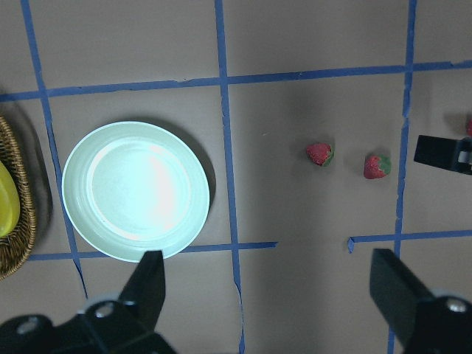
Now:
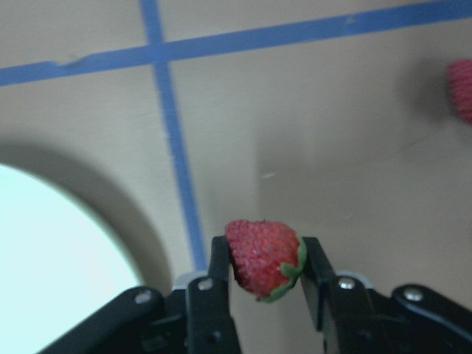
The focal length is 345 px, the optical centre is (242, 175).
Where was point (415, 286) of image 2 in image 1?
on the gripper
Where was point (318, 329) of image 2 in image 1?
on the gripper
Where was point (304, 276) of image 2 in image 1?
on the gripper
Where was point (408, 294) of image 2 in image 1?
on the gripper
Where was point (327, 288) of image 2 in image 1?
on the gripper
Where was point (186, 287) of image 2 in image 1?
on the gripper
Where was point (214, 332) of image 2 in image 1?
on the gripper
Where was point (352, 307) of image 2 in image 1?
on the gripper
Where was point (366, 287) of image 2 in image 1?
on the gripper
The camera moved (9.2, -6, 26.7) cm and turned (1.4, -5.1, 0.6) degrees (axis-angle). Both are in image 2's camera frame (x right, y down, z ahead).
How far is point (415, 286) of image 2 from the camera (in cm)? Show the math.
Match in image 1: it moves with the camera, so can't triangulate
Depth by eye: about 10.8 cm
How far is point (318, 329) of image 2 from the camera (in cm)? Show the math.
Match in image 1: it moves with the camera, so can't triangulate
Depth by eye: about 12.3 cm
